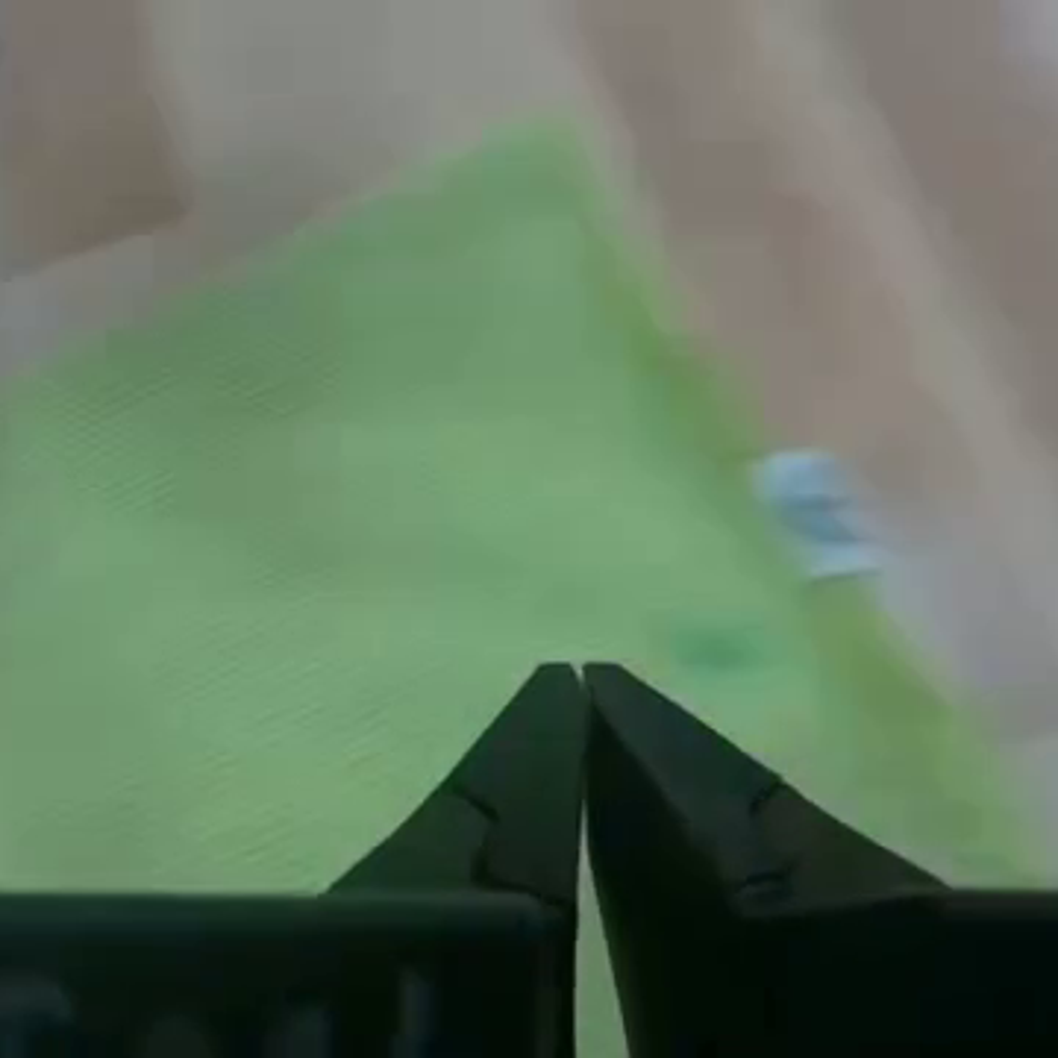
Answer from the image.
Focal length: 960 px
Suppose the arm on whichever side of the frame is closer handles the lime green towel @ column 368, row 486. Is that the left-side arm?
Answer:
yes
If the lime green towel @ column 368, row 486 were nudged toward the picture's centre line, which way would it travel, left or right?
Answer:
right
